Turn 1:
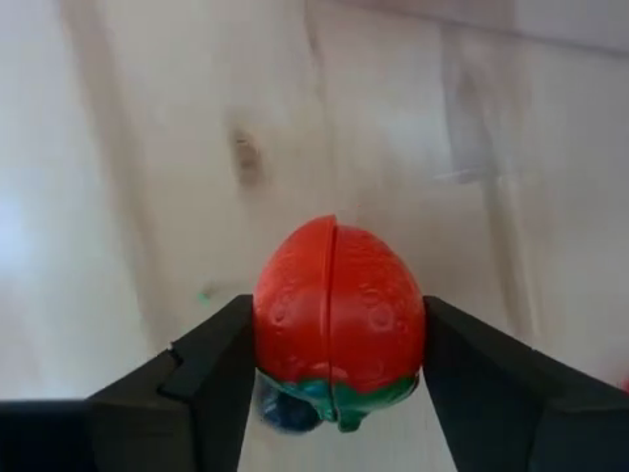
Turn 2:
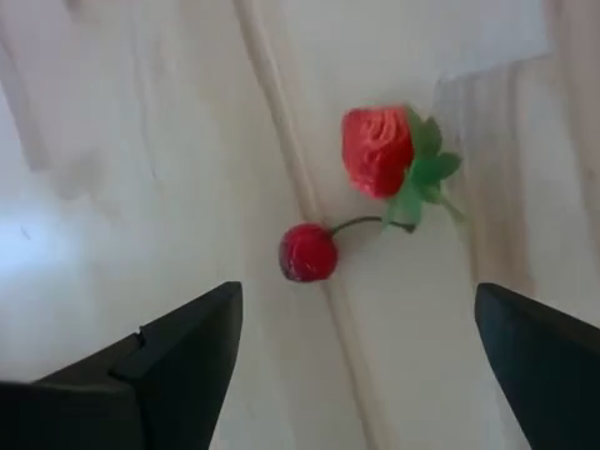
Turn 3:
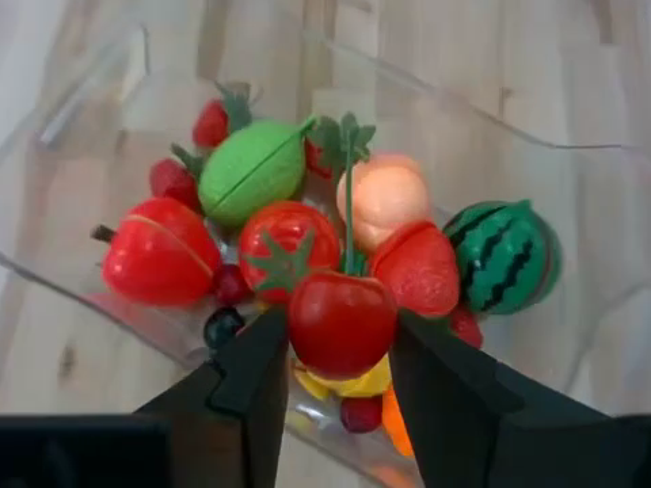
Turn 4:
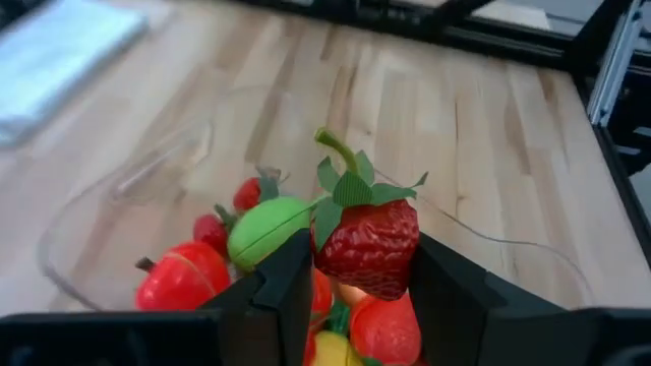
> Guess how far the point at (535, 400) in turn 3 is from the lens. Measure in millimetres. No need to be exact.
63 millimetres.
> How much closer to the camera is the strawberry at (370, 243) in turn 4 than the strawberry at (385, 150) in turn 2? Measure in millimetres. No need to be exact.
31 millimetres.
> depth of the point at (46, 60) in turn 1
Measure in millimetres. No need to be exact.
134 millimetres.
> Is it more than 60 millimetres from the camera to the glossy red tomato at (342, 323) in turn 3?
Yes.
